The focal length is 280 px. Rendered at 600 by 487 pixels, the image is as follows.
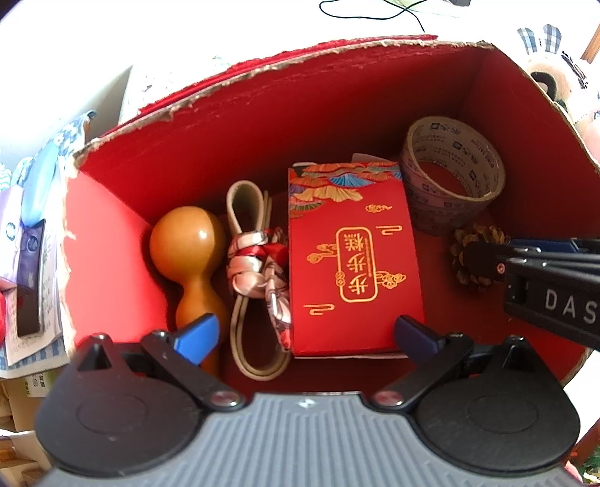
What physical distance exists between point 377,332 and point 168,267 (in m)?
0.14

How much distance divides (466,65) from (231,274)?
0.23 meters

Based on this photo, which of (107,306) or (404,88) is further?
(404,88)

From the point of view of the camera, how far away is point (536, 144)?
13.8cm

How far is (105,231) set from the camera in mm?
131

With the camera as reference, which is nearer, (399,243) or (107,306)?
(107,306)

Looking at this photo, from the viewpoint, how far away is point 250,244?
0.17m

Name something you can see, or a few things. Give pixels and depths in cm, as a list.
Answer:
- patterned scarf (259,258): 17.1 cm
- pine cone (478,230): 17.9 cm
- red cardboard box (262,124): 15.2 cm
- tan gourd (184,244): 17.0 cm

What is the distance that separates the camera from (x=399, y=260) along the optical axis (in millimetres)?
165

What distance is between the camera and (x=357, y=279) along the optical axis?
0.533 ft

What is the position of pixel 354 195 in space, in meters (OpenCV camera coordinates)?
(0.030, -0.035, 0.182)

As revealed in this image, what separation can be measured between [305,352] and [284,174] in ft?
0.42

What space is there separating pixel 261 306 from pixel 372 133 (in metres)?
0.15

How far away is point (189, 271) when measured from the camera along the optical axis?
175 mm

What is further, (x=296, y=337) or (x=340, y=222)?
(x=340, y=222)

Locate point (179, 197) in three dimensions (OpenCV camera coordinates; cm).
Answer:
(-9.3, -3.7, 18.2)

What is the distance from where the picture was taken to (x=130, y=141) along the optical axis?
119 millimetres

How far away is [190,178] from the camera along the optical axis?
169 mm
